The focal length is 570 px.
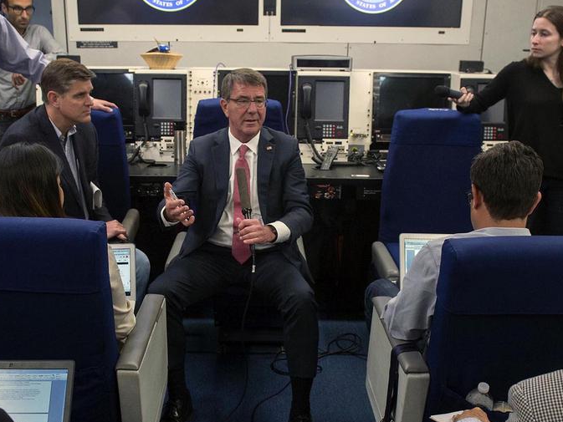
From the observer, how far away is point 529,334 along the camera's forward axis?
139 centimetres

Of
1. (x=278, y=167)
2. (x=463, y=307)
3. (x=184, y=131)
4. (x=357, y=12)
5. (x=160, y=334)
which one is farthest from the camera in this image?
(x=357, y=12)

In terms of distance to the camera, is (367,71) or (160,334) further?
(367,71)

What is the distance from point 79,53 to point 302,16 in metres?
1.59

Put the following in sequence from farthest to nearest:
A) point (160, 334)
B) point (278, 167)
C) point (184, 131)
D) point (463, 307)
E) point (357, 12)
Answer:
1. point (357, 12)
2. point (184, 131)
3. point (278, 167)
4. point (160, 334)
5. point (463, 307)

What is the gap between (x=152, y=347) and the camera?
170cm

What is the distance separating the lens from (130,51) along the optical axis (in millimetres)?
3939

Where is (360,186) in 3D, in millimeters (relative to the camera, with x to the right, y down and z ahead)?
(392, -122, 2869)

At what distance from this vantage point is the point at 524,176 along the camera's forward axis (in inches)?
60.9

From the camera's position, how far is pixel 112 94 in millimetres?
3113

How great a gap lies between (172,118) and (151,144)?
19 cm

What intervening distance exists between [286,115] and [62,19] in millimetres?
1860

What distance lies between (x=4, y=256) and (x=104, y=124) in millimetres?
1501

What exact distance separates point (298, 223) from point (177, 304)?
0.58 metres

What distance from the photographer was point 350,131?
3.24 m

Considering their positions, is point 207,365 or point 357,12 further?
point 357,12

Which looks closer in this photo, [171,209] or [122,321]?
[122,321]

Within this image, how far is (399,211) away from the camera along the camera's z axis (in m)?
2.59

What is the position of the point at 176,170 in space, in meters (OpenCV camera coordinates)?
(-0.55, -0.21, 2.93)

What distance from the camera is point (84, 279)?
127cm

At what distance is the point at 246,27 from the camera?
156 inches

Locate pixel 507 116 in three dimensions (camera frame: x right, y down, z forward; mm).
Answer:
(1059, -445, 2729)

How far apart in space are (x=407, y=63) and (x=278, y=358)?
2.43 metres
